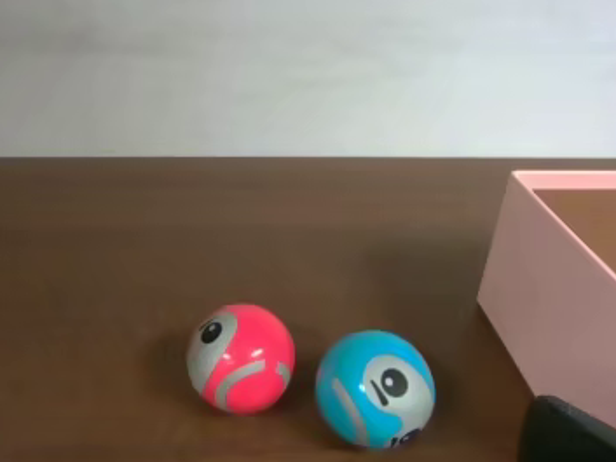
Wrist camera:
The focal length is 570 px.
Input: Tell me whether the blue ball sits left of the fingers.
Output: No.
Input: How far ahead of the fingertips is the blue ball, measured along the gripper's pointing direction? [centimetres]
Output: 13.4 centimetres.
